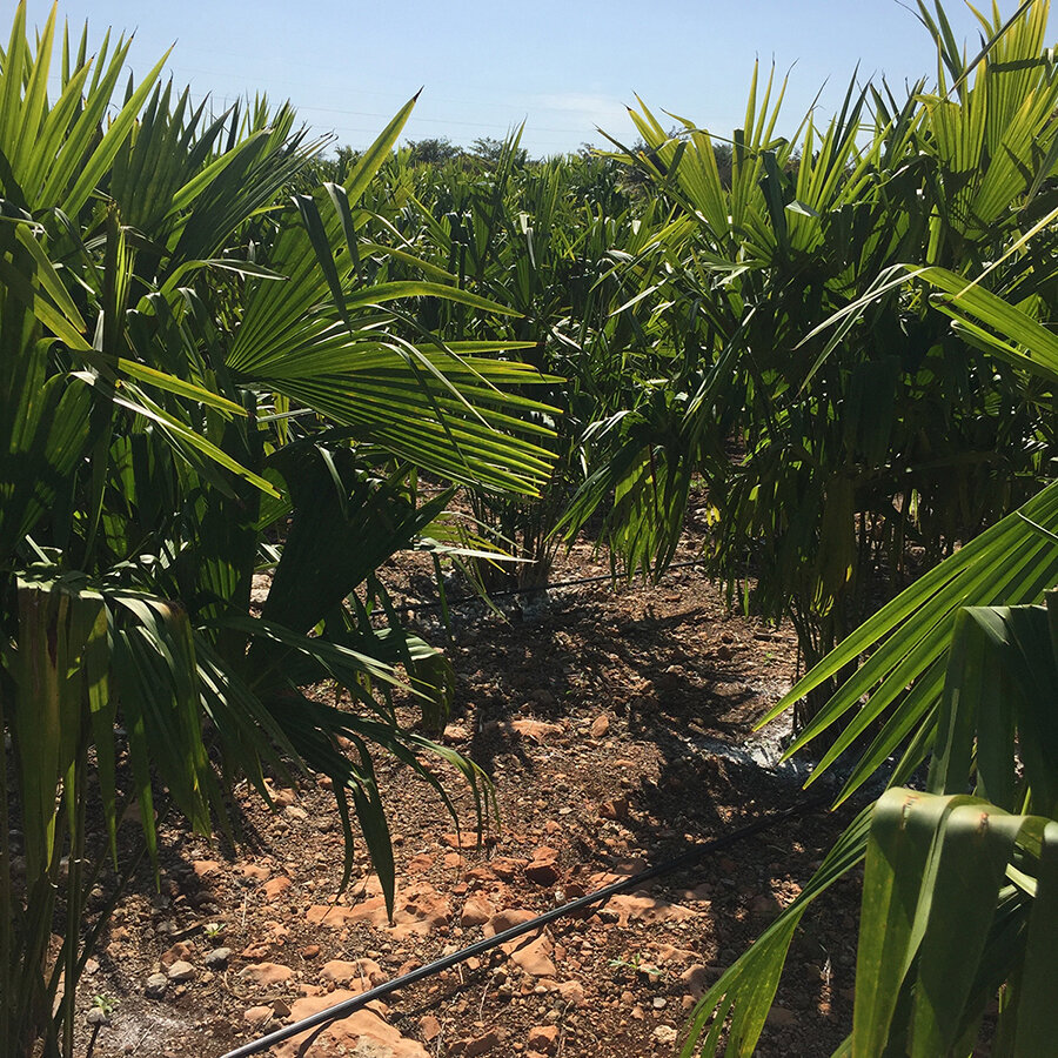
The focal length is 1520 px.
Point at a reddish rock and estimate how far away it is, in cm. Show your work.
Pixel: (643, 910)
Endpoints: (600, 909), (697, 912)
Apparent size = sqrt((697 - 600)^2 + (912 - 909)^2) = 97 px
Real size ≈ 26.7 cm
Depth = focal length * real size / apparent size = 1520 * 26.7 / 97 = 418.4 cm
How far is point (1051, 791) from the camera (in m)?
2.749
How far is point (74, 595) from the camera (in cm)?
299.2
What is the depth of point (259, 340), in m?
3.439
